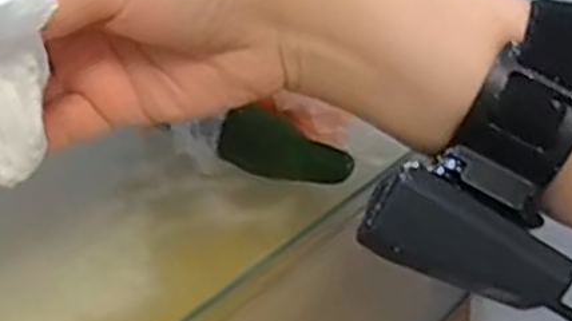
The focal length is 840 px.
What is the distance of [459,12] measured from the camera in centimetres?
28.2

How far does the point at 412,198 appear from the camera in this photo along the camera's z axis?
0.940ft

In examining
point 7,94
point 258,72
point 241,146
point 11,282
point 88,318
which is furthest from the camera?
point 241,146

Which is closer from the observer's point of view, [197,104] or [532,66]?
[532,66]

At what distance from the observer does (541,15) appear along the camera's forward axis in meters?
0.280

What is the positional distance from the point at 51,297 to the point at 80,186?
94 mm

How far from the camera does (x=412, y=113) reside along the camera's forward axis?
293 millimetres

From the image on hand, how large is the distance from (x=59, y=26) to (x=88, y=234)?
162 millimetres

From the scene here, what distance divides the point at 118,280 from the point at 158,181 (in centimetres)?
8.3

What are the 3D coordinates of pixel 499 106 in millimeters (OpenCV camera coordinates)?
(69, -18, 274)

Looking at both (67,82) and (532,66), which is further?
(67,82)

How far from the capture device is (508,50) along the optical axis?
0.275 m

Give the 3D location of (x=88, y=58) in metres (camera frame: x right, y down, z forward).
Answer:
(-0.074, -0.038, 0.309)

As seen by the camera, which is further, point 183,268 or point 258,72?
point 183,268

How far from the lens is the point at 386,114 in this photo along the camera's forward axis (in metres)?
0.297

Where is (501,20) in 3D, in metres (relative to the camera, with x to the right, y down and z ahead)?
(0.073, -0.047, 0.282)

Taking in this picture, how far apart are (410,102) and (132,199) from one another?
0.187 metres

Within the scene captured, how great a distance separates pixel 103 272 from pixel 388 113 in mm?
155

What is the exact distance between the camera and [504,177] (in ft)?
0.947

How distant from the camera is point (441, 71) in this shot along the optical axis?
0.281 m

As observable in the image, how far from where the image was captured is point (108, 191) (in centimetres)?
43.5

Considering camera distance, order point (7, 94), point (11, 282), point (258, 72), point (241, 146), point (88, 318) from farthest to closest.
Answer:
1. point (241, 146)
2. point (11, 282)
3. point (88, 318)
4. point (258, 72)
5. point (7, 94)

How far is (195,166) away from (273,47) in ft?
0.532
